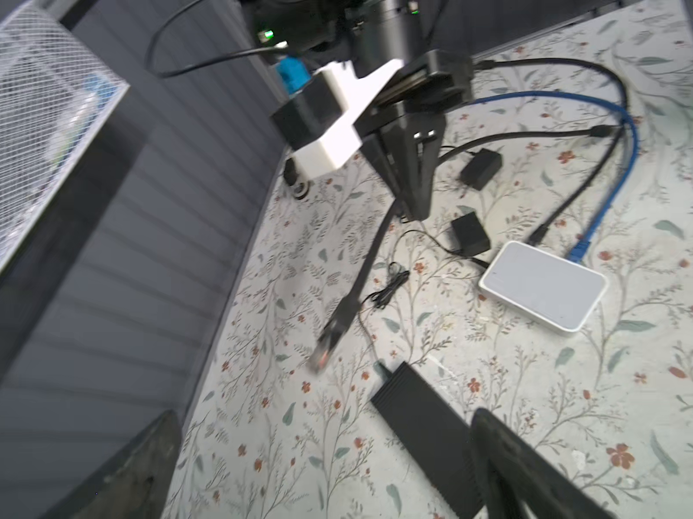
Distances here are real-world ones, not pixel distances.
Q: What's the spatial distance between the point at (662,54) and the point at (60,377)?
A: Approximately 93.7 cm.
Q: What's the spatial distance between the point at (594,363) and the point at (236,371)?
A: Approximately 50.8 cm.
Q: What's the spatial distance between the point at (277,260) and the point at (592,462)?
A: Approximately 51.8 cm.
